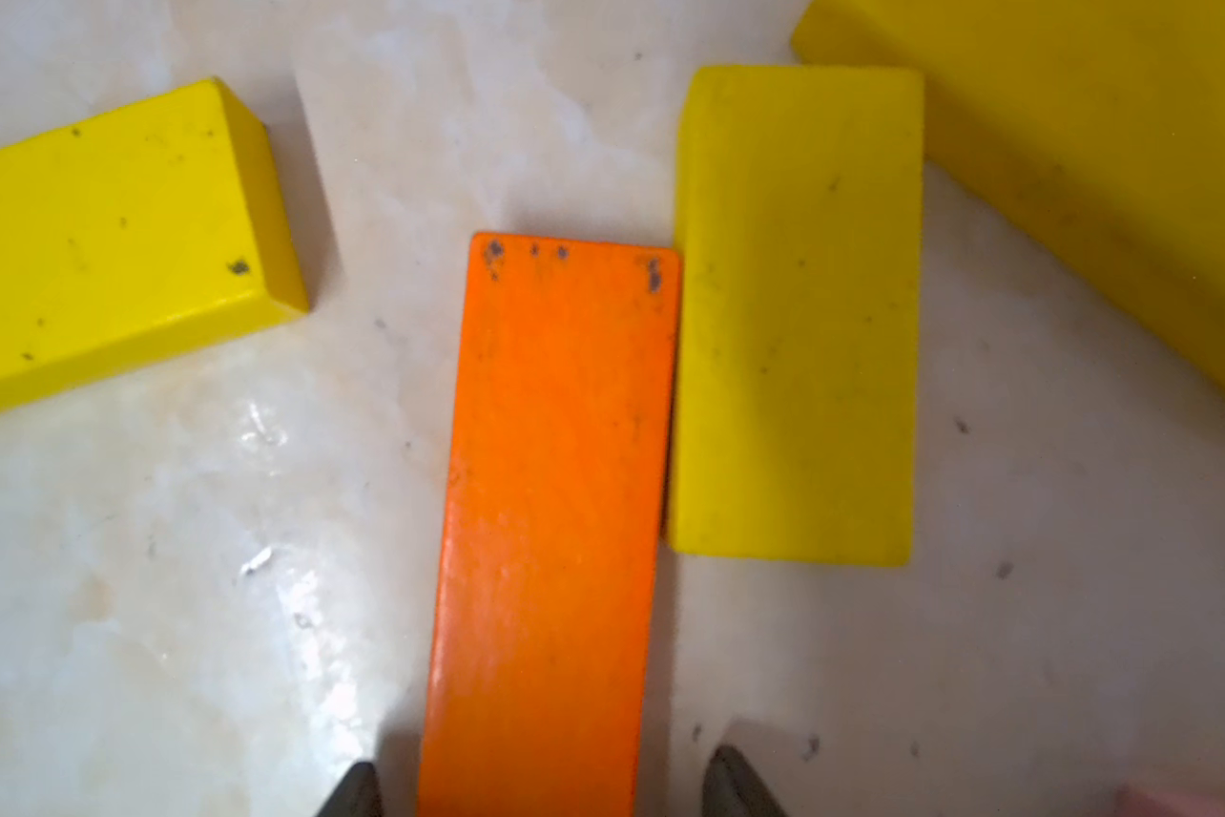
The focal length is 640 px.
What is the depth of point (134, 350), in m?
0.097
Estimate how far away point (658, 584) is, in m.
0.101
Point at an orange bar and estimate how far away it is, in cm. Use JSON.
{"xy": [528, 774], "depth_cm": 8.8}
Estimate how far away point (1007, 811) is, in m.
0.097
